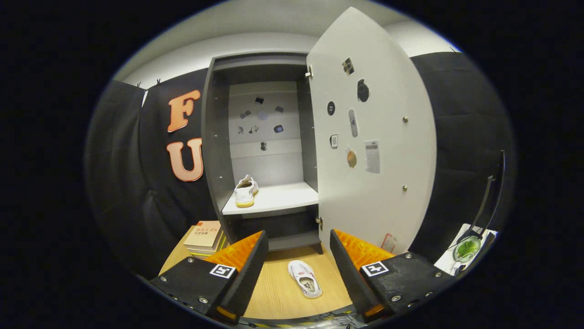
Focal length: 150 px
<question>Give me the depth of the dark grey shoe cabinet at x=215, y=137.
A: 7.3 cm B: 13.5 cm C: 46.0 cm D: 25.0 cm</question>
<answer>C</answer>
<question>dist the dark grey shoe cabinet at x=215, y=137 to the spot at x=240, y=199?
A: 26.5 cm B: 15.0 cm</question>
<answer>A</answer>
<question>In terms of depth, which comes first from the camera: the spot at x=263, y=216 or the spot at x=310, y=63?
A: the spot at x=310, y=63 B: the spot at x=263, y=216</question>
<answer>A</answer>
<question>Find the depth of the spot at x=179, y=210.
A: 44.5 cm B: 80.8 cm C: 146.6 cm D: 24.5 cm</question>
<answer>B</answer>
